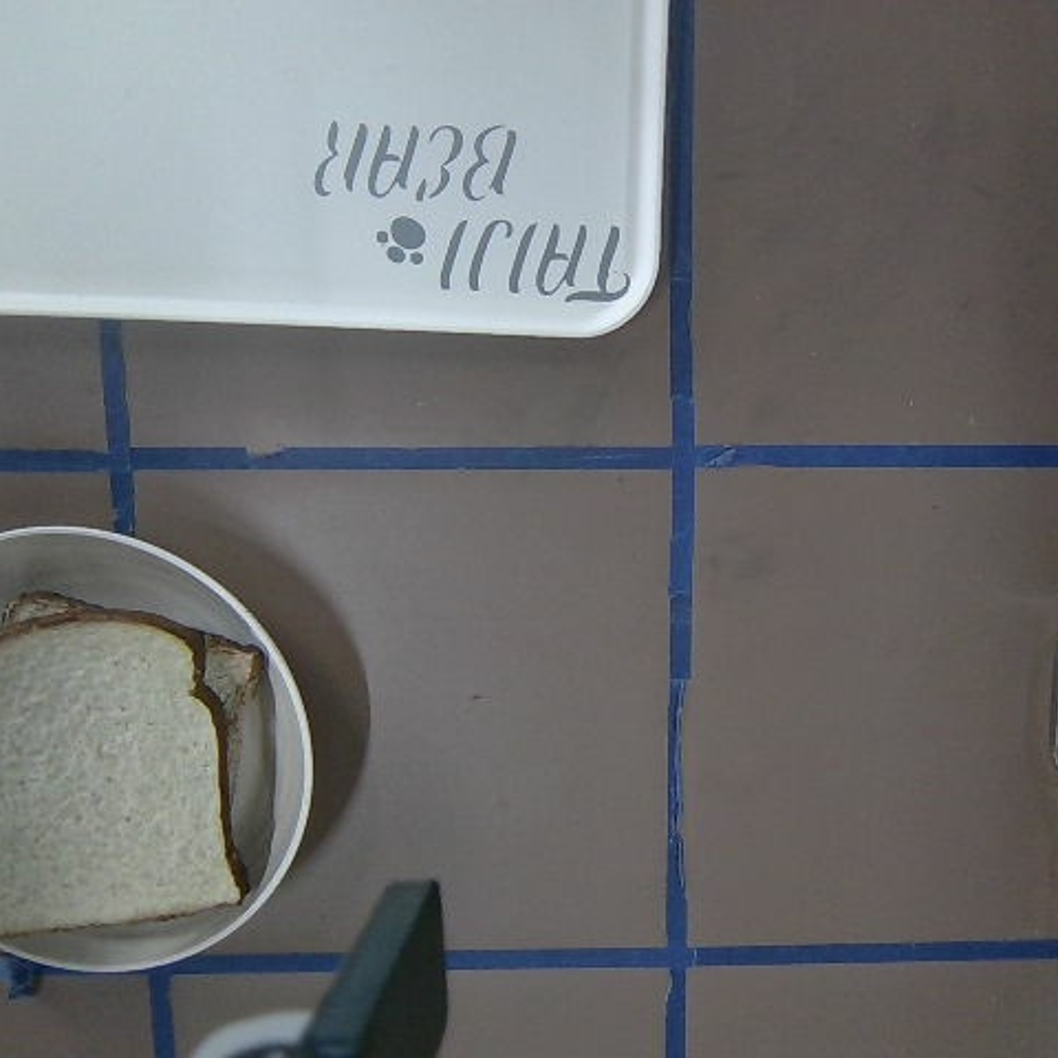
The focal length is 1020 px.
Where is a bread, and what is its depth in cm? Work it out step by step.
Position in the image: (98, 810)
Endpoints: (72, 610), (107, 921)
Apparent size = √((107 − 72)² + (921 − 610)²) = 313 px
Physical size ≈ 13.1 cm
Distance = focal length × physical size ÷ apparent size = 1020 × 13.1 ÷ 313 = 42.7 cm
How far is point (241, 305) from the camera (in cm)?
43.3
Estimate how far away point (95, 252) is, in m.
0.428
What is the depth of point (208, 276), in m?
0.431
